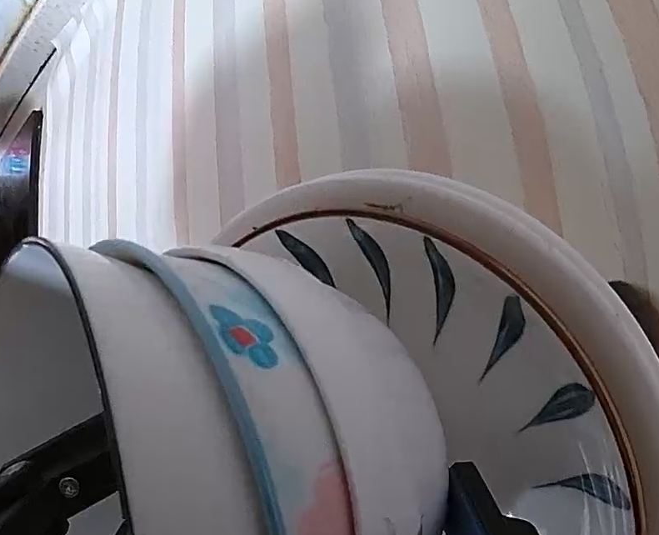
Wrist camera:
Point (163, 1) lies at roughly 278 mm from the camera.
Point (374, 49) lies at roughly 178 mm from the camera.
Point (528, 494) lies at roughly 110 mm from the camera.
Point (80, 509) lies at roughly 122 mm from the camera.
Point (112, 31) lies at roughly 324 mm from the camera.
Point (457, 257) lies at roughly 117 mm from the camera.
